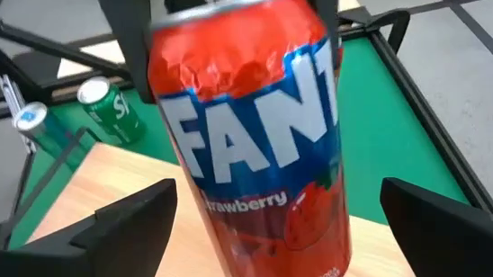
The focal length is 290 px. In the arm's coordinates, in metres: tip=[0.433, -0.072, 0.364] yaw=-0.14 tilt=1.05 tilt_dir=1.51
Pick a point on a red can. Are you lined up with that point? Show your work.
Red can: at (241, 71)
Going straight down, the gripper lands at: (277, 189)
Error right in the picture ≈ -0.006 m
Error up in the picture ≈ 0.013 m
Picture right, in the arm's axes = (cos(yaw), sin(yaw)) = (cos(-0.14), sin(-0.14)) = (0.990, -0.140)
Picture up, in the arm's axes = (-sin(yaw), cos(yaw)) = (0.140, 0.990)
Move = error right * picture right + error up * picture up = -0.006 * (0.990, -0.140) + 0.013 * (0.140, 0.990) = (-0.004, 0.014) m
Goal = tip + move = (0.433, -0.072) + (-0.004, 0.014) = (0.429, -0.058) m
Length of the move = sqrt((-0.004)^2 + 0.014^2) = 0.015 m
Lined up (within 0.02 m)? 0.015 < 0.02, so yes
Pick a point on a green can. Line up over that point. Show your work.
Green can: at (107, 107)
Going straight down, the gripper lands at: (277, 189)
Error right in the picture ≈ -0.272 m
Error up in the picture ≈ 0.281 m
Picture right, in the arm's axes = (cos(yaw), sin(yaw)) = (cos(-0.14), sin(-0.14)) = (0.990, -0.140)
Picture up, in the arm's axes = (-sin(yaw), cos(yaw)) = (0.140, 0.990)
Move = error right * picture right + error up * picture up = -0.272 * (0.990, -0.140) + 0.281 * (0.140, 0.990) = (-0.230, 0.316) m
Goal = tip + move = (0.433, -0.072) + (-0.230, 0.316) = (0.203, 0.244) m
Length of the move = sqrt((-0.230)^2 + 0.316^2) = 0.391 m
Already lined up (within 0.02 m)? 0.391 >= 0.02, so no
